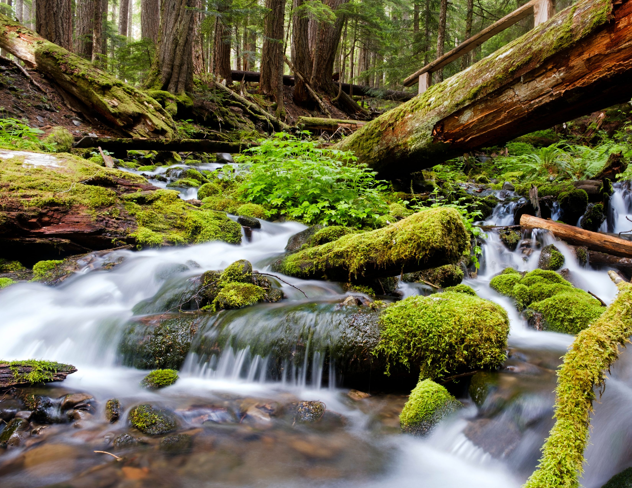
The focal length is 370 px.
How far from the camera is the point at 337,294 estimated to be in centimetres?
419

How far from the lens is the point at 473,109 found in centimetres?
582

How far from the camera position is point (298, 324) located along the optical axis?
3.53 m

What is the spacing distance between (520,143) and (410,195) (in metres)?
9.58

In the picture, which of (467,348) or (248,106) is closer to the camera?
(467,348)

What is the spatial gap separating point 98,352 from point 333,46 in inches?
737

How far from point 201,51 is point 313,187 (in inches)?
487

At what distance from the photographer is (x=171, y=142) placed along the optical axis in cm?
985

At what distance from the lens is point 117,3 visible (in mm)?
32531

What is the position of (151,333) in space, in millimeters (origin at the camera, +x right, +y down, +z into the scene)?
(-1649, 896, 3705)

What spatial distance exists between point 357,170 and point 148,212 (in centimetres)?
345

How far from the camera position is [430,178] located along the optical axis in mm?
9703

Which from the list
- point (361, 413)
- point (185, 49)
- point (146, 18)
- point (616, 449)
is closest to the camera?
point (616, 449)

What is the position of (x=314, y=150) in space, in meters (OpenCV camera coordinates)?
(-0.03, -1.73, 6.81)

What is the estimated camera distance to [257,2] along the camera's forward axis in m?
15.2

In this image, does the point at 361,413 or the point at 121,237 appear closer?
the point at 361,413

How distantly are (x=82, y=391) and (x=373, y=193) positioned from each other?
470cm

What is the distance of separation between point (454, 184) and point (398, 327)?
25.1ft

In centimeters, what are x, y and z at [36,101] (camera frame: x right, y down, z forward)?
(-793, -403, 1048)

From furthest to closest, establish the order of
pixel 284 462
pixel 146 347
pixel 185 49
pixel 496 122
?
pixel 185 49 > pixel 496 122 > pixel 146 347 > pixel 284 462

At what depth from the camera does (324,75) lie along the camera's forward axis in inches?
763

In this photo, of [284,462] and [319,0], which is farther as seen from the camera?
[319,0]

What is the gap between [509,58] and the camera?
5.23 meters
